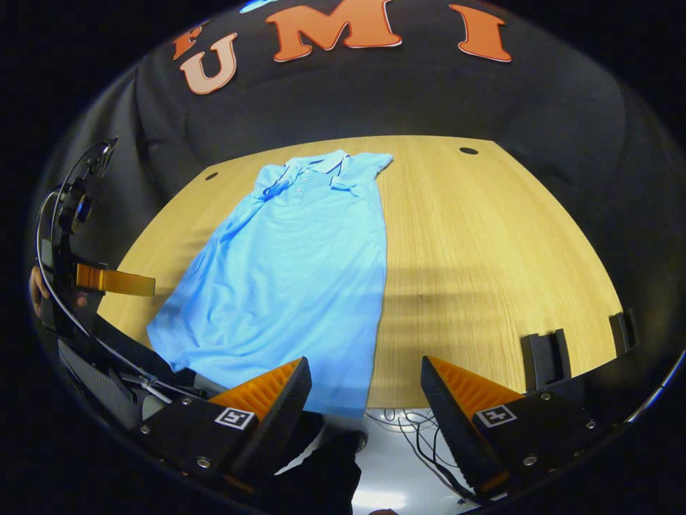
Is the surface at (399, 403) nearer than 2.7 inches to the camera or not?
No.
Say the depth of the surface at (176, 202). Reply in plain English.
About 23.1 inches.
Now find how far the surface at (256, 305) is from the surface at (214, 240). Reply in plain English.
Straight line: 7.0 inches.
distance from camera to the surface at (214, 240)? Reply in plain English.
13.6 inches.
From the viewpoint of this shot, is the surface at (256, 305) under 8 inches away?
No.
Is the surface at (481, 383) less than 2 inches away from where the picture was taken?
No.
What's the z-distance of the surface at (542, 327) from the camera? Reply in plain English.
6.6 inches from the camera.
